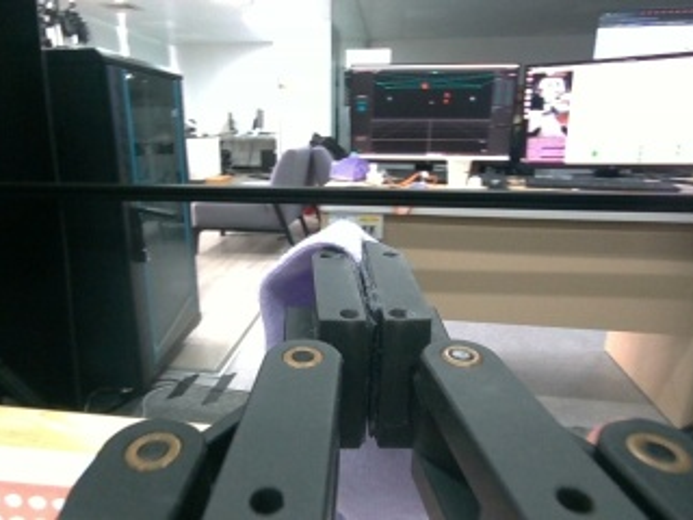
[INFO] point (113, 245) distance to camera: 1.34 meters
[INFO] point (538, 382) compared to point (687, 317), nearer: point (687, 317)
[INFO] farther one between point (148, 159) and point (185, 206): point (185, 206)
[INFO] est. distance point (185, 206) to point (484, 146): 1.16 meters
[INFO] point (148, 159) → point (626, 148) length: 1.57 meters
